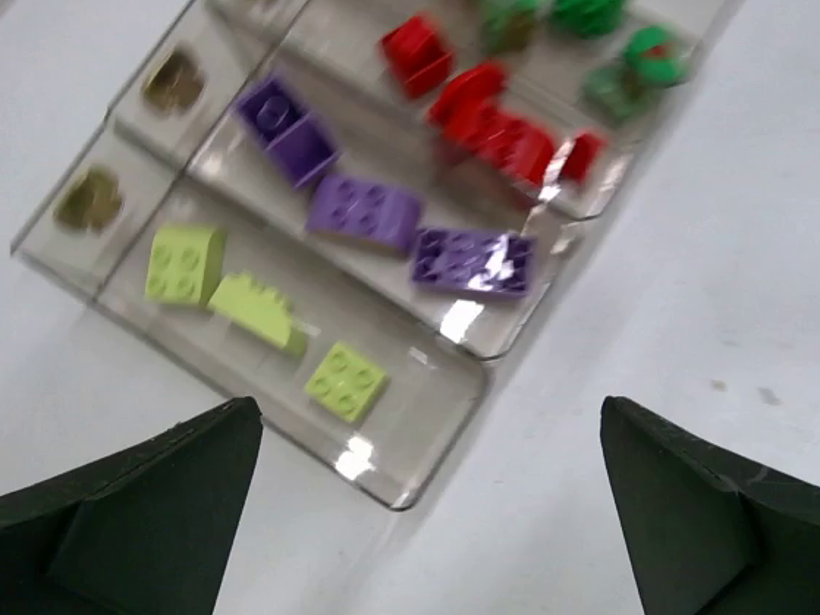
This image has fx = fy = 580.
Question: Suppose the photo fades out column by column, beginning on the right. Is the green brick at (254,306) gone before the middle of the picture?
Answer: no

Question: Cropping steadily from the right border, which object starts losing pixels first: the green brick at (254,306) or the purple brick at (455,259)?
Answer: the purple brick

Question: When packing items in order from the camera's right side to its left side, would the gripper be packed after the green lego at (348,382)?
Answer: no

